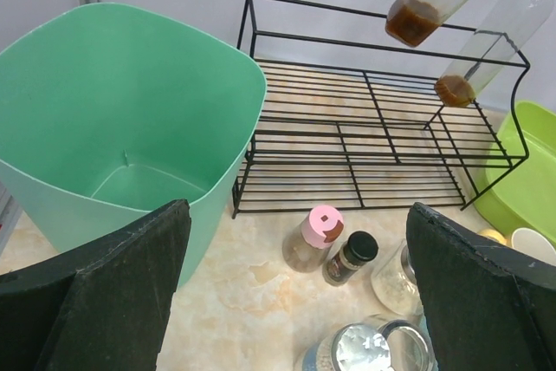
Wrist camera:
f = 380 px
### Which way, right or left, should the shiny-lidded cylindrical jar at [394, 276] be shifted to be centred horizontally in the image? Return JSON.
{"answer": "left"}

### Given a 7 centimetres finger opening, is the small jar at [356, 254] narrow enough? Return JSON.
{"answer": true}

### What camera-frame translation would place the small jar at [356, 254] exactly where the shiny-lidded cylindrical jar at [394, 276] is (left/right, up/down, forward/back)? Use cm. Positive means right and down and forward. Return JSON.
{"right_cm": 5, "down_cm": 3, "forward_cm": 2}

